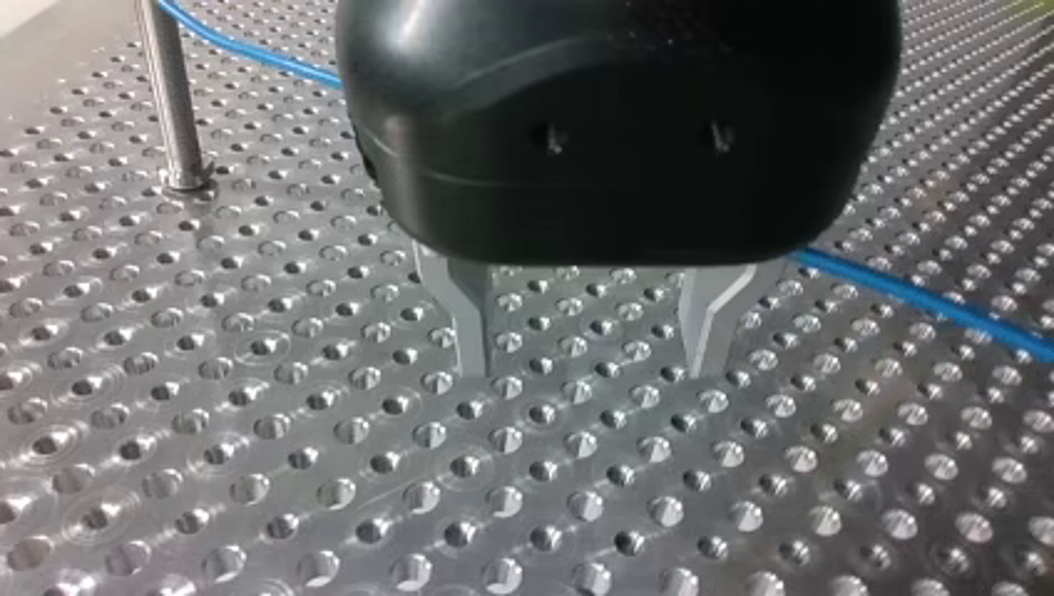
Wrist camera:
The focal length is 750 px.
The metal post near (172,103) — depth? About 26.0 centimetres.
